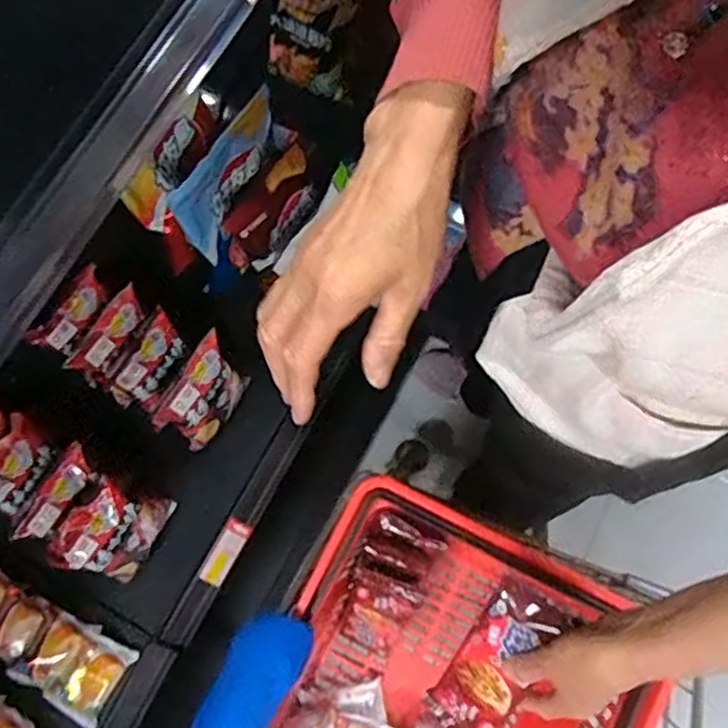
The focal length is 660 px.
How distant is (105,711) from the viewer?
82.3 cm

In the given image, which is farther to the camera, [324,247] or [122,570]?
[122,570]

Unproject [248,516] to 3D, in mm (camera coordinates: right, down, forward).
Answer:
(-168, 219, 929)

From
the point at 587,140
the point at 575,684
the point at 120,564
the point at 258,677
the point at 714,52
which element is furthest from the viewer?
the point at 120,564

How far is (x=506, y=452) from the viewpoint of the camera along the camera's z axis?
49.27 inches

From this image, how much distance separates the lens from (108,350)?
2.839 ft

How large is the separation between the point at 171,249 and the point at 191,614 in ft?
1.719

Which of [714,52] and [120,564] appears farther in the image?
[120,564]

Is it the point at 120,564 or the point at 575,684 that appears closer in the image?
the point at 575,684

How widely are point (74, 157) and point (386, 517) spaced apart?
0.432 metres

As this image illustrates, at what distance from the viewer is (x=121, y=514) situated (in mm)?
791

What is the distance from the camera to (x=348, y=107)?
3.693ft

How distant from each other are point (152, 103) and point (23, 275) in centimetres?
15.1

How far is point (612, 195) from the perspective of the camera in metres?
0.300

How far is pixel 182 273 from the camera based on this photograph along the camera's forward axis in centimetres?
100.1

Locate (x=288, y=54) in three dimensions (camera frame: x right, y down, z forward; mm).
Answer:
(-121, -487, 1041)

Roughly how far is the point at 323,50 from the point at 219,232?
34.8 centimetres

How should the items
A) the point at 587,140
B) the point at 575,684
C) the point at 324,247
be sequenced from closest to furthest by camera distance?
1. the point at 587,140
2. the point at 324,247
3. the point at 575,684

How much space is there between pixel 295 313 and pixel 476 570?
22.13 inches

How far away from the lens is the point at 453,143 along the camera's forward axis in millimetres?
356

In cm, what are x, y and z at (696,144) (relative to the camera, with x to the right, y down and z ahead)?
(12.5, -8.2, 25.5)

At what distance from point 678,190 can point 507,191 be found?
0.160 metres

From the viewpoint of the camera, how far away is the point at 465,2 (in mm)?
351
